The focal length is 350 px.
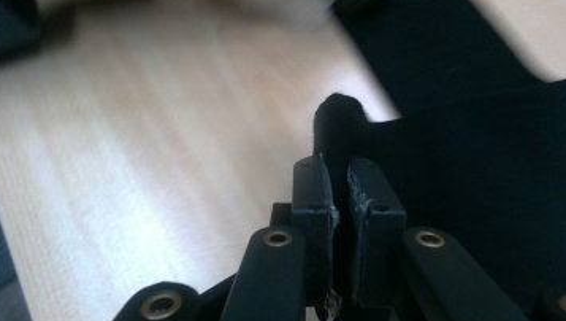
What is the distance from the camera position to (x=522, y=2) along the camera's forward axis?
188mm

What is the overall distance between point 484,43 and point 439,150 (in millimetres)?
71

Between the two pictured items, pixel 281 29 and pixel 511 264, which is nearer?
pixel 511 264

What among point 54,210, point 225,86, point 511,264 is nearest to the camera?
point 511,264

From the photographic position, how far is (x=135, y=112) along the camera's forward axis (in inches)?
6.53

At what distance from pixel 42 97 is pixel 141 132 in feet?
0.187

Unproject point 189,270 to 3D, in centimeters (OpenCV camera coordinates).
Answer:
(-3.6, 4.3, 13.4)

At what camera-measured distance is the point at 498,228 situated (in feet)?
0.438

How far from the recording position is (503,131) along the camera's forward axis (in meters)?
0.153

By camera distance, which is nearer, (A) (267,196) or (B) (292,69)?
(A) (267,196)

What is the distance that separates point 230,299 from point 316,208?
29 millimetres

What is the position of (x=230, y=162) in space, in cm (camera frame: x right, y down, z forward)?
(-2.3, 0.1, 15.2)

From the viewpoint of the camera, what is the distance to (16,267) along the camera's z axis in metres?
0.137

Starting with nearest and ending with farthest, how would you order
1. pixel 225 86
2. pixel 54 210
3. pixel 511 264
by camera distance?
pixel 511 264 → pixel 54 210 → pixel 225 86

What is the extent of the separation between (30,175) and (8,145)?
0.021 m

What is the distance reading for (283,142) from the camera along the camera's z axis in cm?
15.6

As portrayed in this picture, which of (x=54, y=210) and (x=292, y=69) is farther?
(x=292, y=69)

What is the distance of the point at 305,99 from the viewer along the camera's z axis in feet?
0.544

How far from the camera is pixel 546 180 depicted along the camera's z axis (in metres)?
0.143

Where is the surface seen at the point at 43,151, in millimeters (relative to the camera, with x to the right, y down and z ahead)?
(-107, -4, 159)

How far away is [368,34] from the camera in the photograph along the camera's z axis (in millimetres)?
180

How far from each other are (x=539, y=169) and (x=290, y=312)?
0.480ft

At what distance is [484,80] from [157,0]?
0.180 metres
